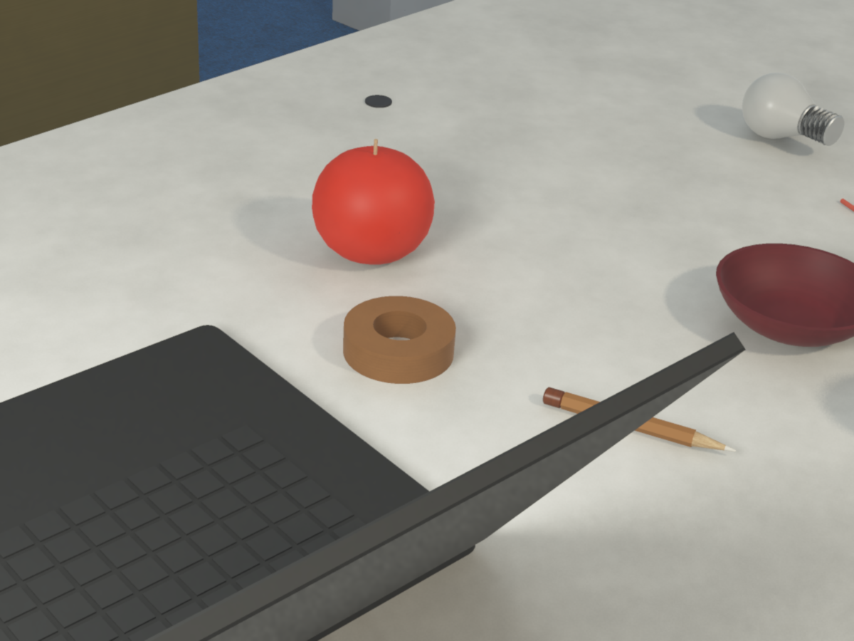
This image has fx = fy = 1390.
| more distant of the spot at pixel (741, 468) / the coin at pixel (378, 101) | the coin at pixel (378, 101) |
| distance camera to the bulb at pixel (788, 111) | 108.9 cm |
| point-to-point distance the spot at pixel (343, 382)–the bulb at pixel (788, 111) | 48.2 cm |
